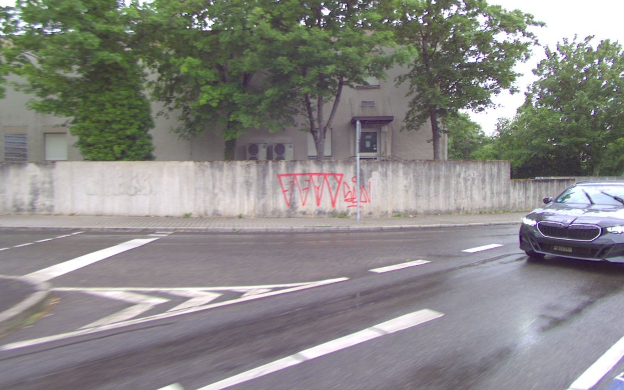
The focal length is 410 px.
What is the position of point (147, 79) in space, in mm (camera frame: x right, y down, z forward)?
(-7437, -4991, 18135)

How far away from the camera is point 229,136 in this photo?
17418mm

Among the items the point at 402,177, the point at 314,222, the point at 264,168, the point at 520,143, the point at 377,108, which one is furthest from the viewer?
the point at 520,143

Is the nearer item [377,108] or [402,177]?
[402,177]

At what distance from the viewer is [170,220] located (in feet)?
42.1

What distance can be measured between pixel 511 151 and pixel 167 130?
33.0m

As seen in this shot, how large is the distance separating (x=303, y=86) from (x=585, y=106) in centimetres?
3085

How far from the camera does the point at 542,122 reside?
3523 cm

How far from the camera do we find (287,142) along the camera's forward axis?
21.7 meters

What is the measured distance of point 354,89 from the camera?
2206cm

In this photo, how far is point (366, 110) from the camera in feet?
72.5

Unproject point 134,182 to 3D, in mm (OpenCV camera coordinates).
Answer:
(-5944, -403, 13591)

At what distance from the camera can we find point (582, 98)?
103 ft

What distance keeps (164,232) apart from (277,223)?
3.31 m

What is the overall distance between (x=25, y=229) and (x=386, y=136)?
54.8ft

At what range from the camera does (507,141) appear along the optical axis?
42789 mm

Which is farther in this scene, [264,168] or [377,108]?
[377,108]

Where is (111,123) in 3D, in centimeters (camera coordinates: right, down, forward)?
(-711, -244, 1431)

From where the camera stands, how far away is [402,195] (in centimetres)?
1551

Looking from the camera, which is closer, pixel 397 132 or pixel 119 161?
pixel 119 161

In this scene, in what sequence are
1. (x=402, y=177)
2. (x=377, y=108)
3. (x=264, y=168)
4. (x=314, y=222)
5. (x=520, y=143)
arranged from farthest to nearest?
(x=520, y=143) > (x=377, y=108) > (x=402, y=177) > (x=264, y=168) > (x=314, y=222)

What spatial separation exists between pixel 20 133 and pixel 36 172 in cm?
1171

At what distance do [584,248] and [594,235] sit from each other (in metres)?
0.26
